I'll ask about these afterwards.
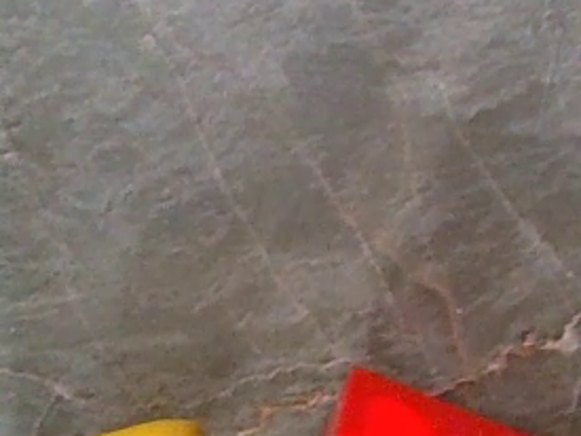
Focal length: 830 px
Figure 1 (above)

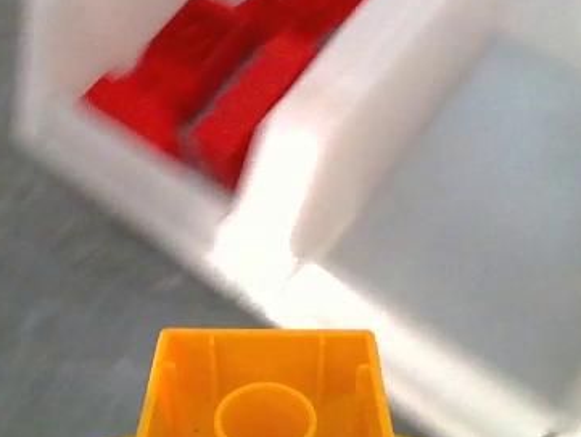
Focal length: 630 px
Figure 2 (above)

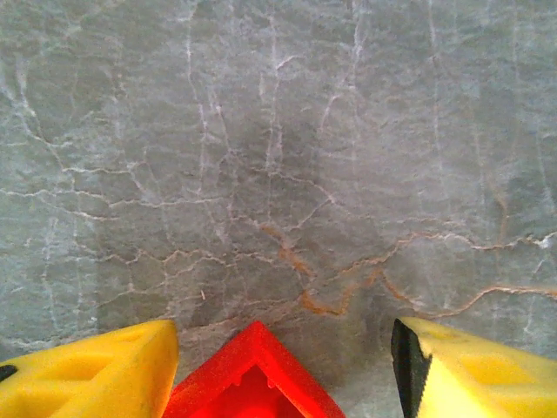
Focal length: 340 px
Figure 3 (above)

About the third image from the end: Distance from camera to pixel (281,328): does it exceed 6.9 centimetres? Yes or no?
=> yes
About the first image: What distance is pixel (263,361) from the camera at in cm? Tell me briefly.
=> The distance between the lens and pixel (263,361) is 10.5 centimetres.
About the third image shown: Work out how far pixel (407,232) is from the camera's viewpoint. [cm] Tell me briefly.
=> Looking through the camera, pixel (407,232) is about 9.5 centimetres away.
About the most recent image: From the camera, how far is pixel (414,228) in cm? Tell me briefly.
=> Looking through the camera, pixel (414,228) is about 9.5 centimetres away.
